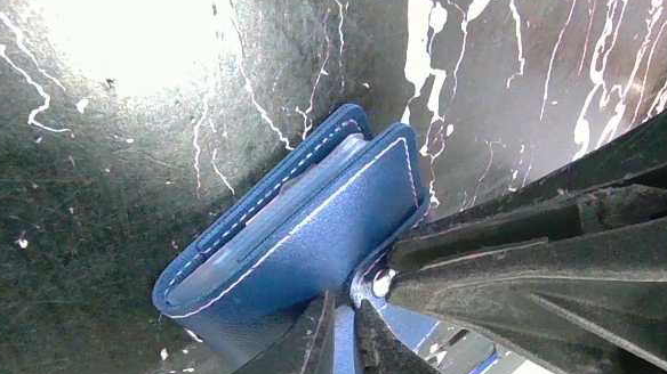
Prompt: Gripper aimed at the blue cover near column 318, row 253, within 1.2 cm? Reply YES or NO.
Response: NO.

